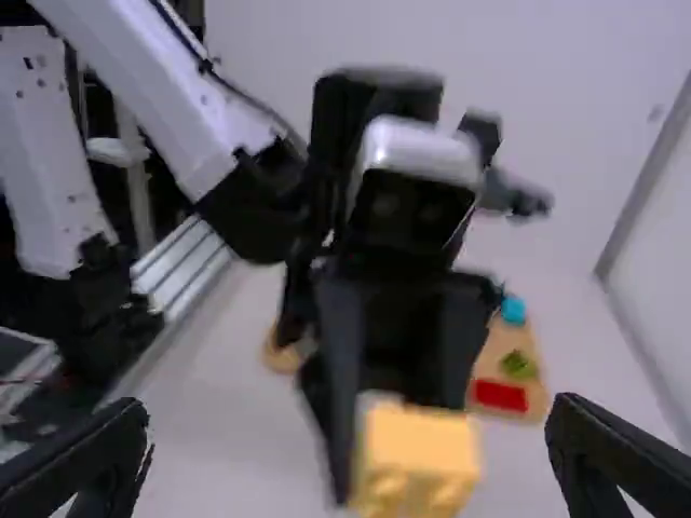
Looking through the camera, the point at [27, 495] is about 6 centimetres away.
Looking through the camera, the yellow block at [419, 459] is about 11 centimetres away.
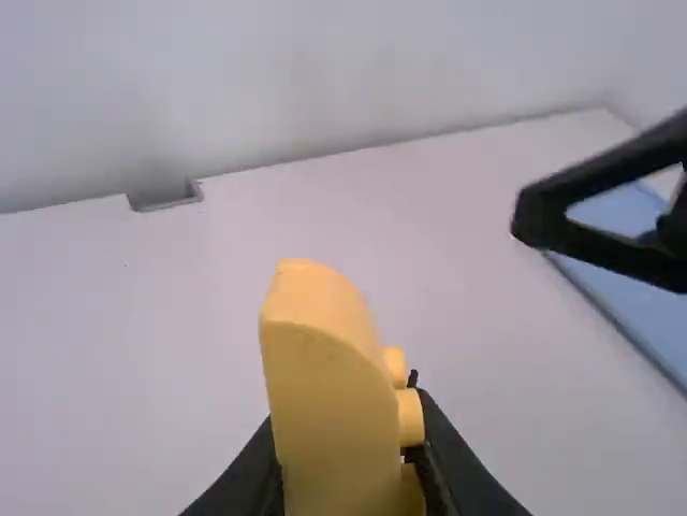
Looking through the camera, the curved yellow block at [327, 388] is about 6 centimetres away.
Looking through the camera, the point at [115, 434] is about 26 centimetres away.
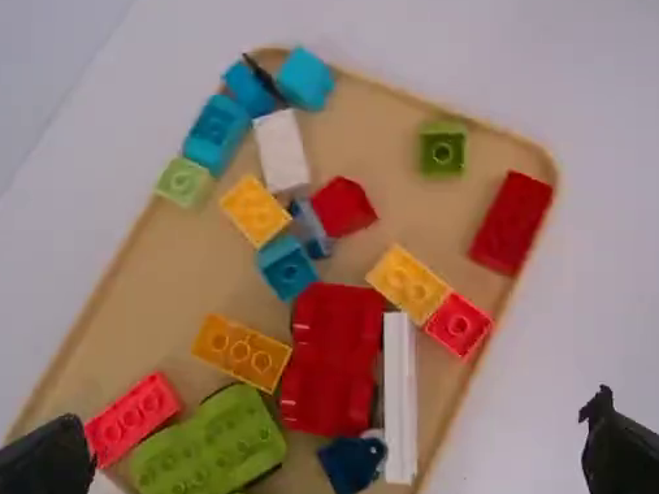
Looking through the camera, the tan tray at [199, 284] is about 38 centimetres away.
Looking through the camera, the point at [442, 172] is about 36 centimetres away.
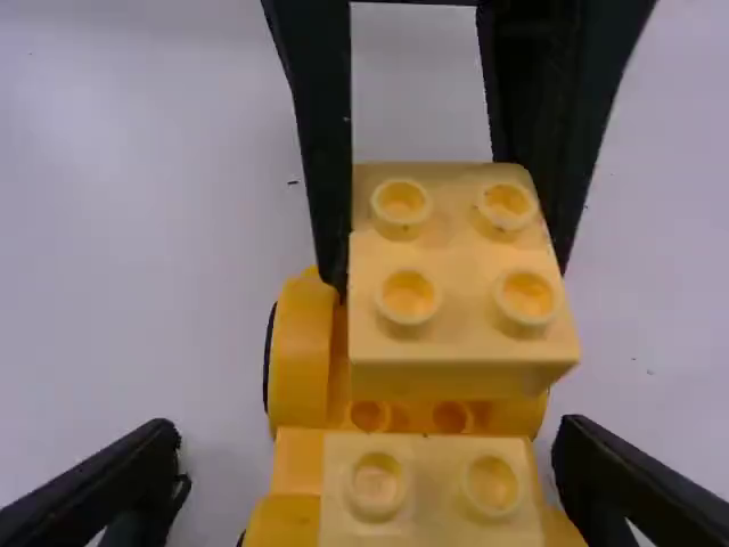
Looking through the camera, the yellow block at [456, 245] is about 7 centimetres away.
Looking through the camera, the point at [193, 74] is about 19 centimetres away.
